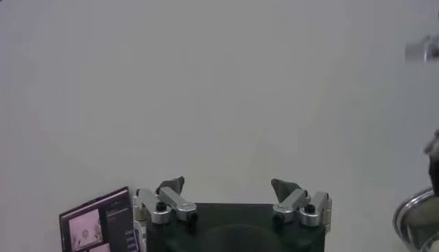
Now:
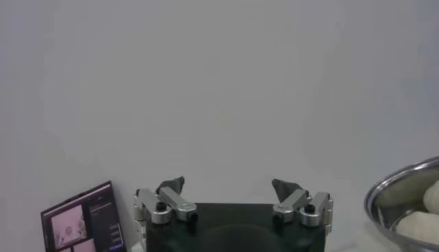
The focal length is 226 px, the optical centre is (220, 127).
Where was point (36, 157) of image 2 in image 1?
[56, 160]
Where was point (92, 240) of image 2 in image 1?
[107, 244]
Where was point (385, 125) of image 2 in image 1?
[410, 139]
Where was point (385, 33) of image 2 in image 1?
[410, 44]
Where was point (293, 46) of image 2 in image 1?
[314, 57]
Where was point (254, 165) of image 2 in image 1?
[272, 175]
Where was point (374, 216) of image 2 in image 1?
[404, 235]
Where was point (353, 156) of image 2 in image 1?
[375, 170]
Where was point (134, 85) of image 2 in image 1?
[154, 93]
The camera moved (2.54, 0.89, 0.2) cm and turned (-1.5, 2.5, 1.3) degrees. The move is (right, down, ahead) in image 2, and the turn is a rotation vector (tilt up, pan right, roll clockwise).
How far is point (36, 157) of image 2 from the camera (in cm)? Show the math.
Match in image 1: (56, 160)
Lens distortion: small
Corrected for the turn = (56, 160) rotated by (1.5, -2.5, -1.3) degrees = (42, 159)
Shift in x = 42 - 36 = 6 px, too small to triangulate
Depth by eye ~ 89.5 cm
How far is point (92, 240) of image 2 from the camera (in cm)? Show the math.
Match in image 1: (107, 244)
Lens distortion: small
Corrected for the turn = (107, 244) rotated by (1.5, -2.5, -1.3) degrees = (99, 242)
Shift in x = 99 - 92 = 7 px, too small to triangulate
Depth by eye ~ 79.1 cm
